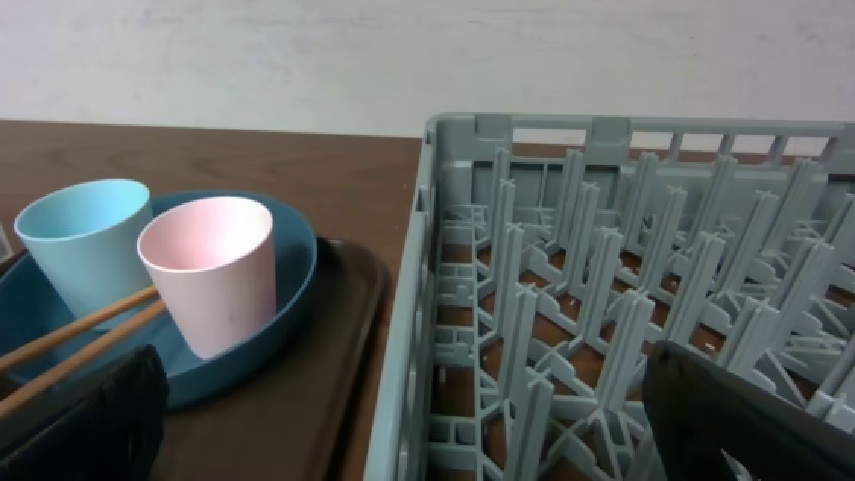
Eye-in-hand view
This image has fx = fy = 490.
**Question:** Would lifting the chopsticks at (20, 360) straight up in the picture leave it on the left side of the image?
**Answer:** yes

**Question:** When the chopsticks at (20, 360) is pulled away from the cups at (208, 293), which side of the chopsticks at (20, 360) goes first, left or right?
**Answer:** left

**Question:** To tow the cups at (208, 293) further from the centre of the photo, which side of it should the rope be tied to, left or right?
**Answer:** left

